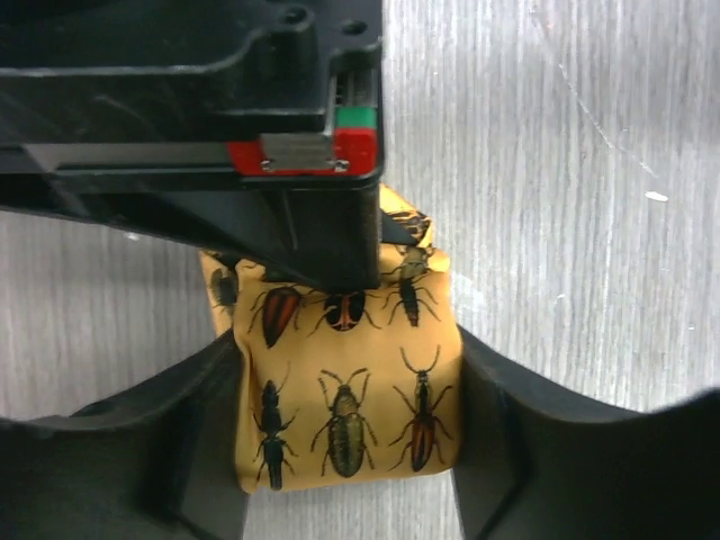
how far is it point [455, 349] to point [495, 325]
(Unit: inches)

approximately 2.4 in

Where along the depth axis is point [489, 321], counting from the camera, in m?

approximately 0.166 m

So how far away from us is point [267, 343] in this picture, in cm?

approximately 11.3 cm

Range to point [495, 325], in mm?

approximately 166 mm

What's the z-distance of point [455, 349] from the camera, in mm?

approximately 112 mm

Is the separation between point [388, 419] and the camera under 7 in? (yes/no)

yes

